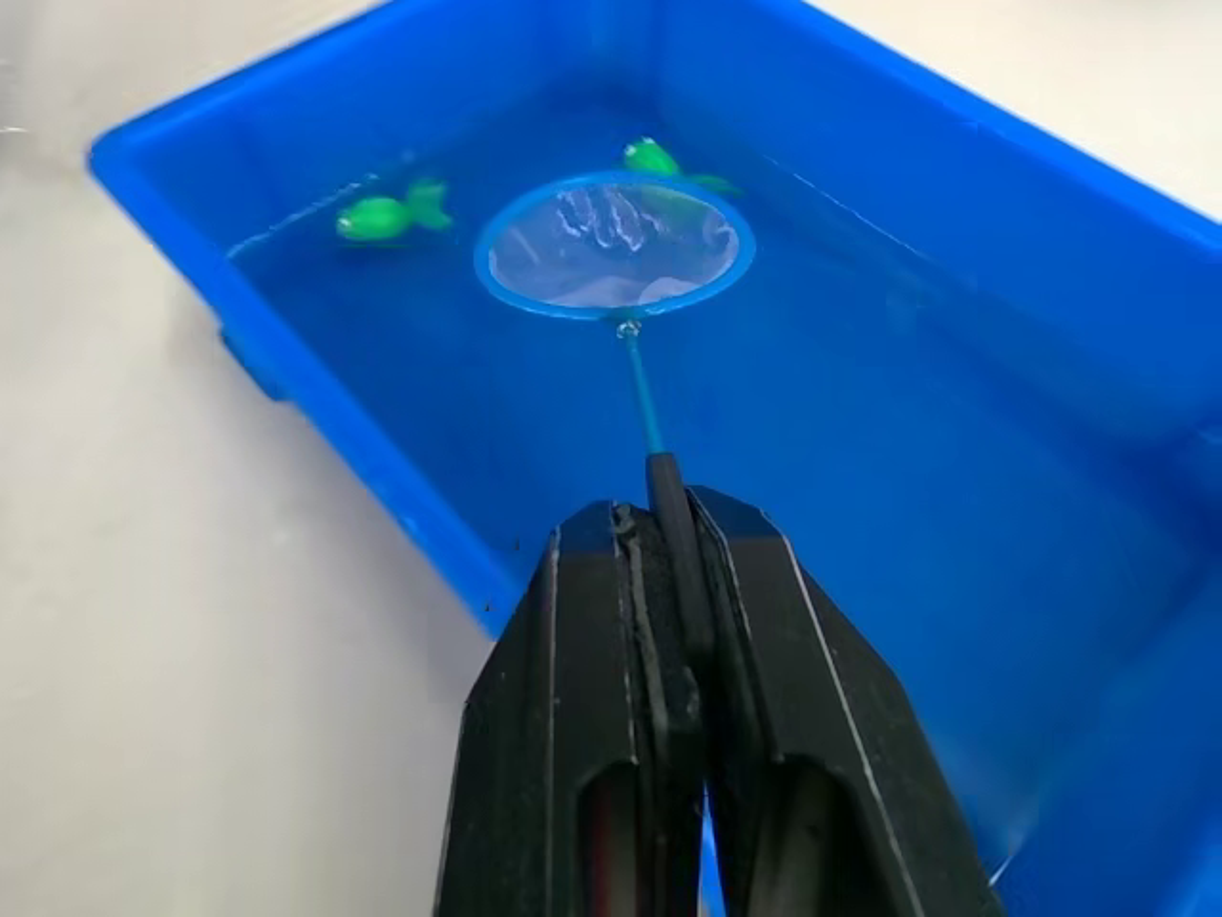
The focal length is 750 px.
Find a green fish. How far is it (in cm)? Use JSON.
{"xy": [375, 218], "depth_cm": 25.2}
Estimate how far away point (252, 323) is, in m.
0.178
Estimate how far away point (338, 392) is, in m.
0.170
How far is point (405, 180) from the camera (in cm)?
26.4
